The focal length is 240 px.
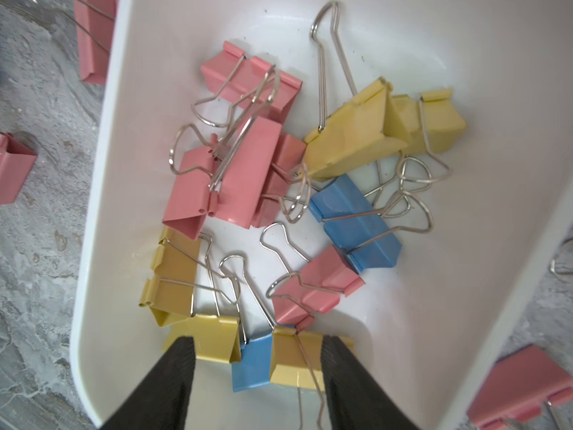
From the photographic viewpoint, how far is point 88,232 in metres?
0.099

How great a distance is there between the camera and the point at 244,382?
154 mm

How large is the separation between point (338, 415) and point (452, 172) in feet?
0.392

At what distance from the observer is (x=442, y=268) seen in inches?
4.75

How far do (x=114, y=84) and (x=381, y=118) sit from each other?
10.7 centimetres

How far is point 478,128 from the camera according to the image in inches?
4.78

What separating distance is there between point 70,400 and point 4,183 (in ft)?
0.620

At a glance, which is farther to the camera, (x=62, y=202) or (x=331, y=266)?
(x=62, y=202)

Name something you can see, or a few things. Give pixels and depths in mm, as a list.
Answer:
- white box [469, 242]: 110 mm

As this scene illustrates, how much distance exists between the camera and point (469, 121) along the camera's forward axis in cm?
12.7

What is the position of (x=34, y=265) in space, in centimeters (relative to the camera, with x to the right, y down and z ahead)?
(-22.0, 4.1, 18.5)

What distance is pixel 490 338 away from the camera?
0.291ft

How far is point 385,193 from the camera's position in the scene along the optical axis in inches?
5.78

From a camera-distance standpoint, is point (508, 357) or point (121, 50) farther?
point (508, 357)

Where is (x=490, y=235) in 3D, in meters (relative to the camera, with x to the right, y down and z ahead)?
(0.077, 0.007, 0.102)

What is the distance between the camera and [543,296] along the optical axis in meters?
0.148

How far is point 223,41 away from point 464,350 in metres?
0.174

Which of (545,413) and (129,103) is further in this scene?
(545,413)
